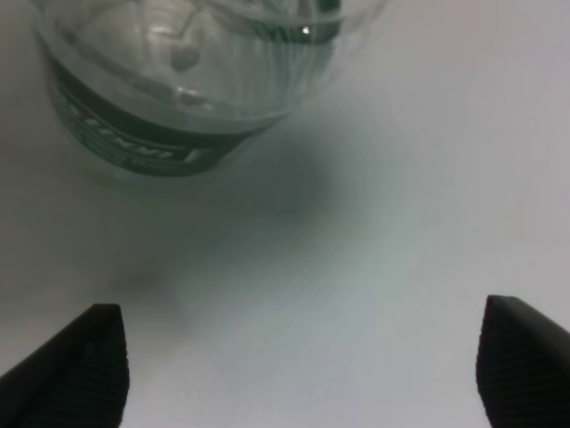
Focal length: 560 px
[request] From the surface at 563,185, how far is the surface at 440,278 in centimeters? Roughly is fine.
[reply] Around 7 centimeters.
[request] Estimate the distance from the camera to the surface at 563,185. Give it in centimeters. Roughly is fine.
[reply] Around 22 centimeters.
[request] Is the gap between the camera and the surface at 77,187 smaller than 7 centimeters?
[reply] No.
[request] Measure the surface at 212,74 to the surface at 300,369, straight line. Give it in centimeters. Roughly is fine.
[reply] Around 9 centimeters.
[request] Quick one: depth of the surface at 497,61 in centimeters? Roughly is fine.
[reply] Around 22 centimeters.
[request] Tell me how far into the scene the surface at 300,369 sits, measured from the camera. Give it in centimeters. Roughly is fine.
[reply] Around 17 centimeters.
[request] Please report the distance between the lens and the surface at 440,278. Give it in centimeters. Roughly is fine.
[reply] Around 19 centimeters.
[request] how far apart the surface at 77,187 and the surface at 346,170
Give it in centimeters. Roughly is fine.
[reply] Around 8 centimeters.
